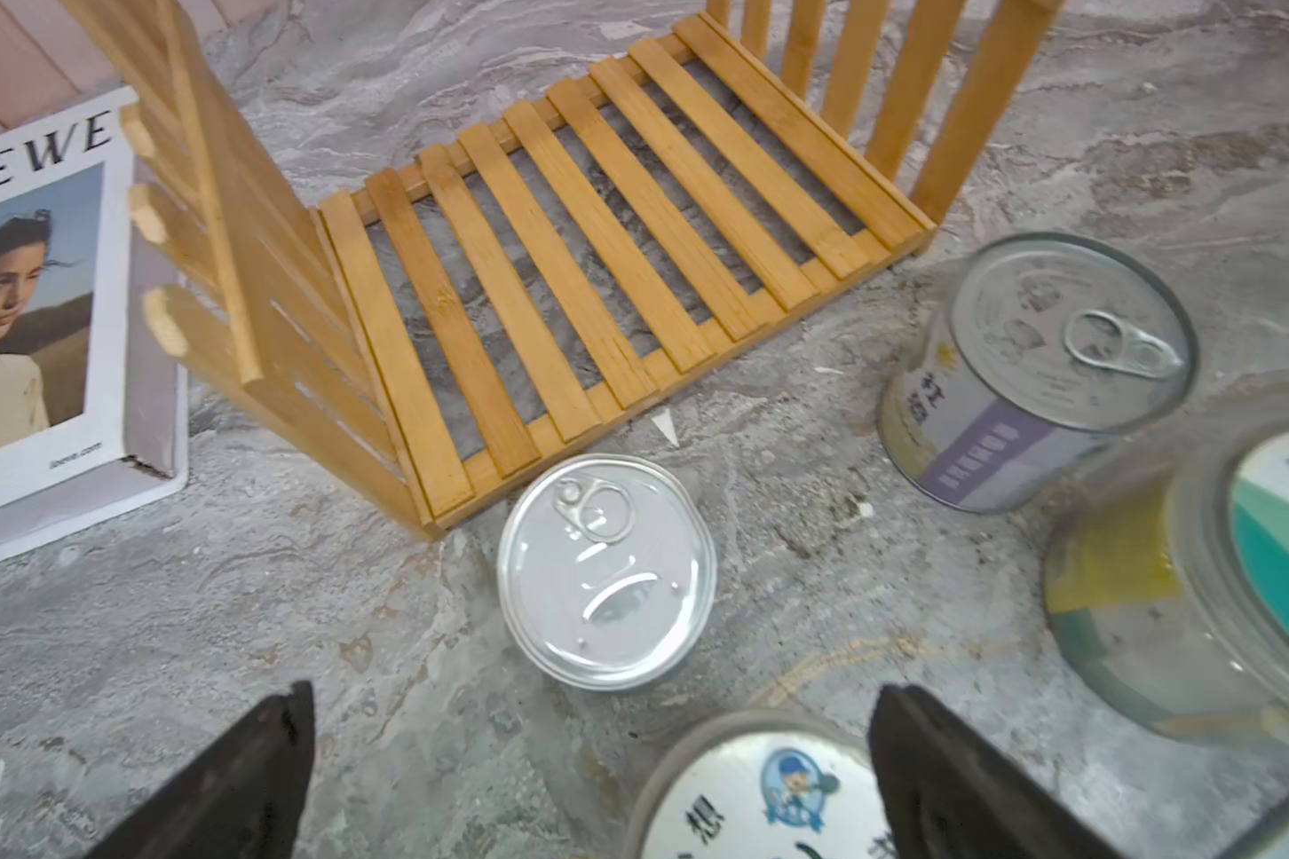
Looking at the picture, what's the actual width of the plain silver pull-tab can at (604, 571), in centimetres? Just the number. 7.5
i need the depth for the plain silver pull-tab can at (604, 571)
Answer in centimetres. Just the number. 20.7
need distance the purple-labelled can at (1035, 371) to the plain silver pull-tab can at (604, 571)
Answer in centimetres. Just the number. 15.7
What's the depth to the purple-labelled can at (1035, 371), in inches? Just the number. 7.8
